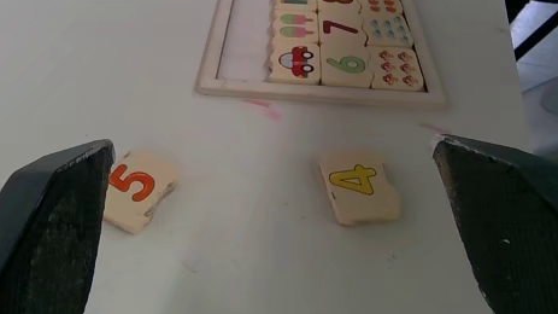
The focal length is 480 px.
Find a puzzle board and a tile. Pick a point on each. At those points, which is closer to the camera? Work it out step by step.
Puzzle board: at (317, 23), depth: about 30.1 cm
Tile: at (363, 196), depth: about 20.1 cm
Depths: 20.1 < 30.1
Closer: tile
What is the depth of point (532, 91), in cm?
48.4
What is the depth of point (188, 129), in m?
0.240
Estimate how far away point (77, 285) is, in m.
0.079
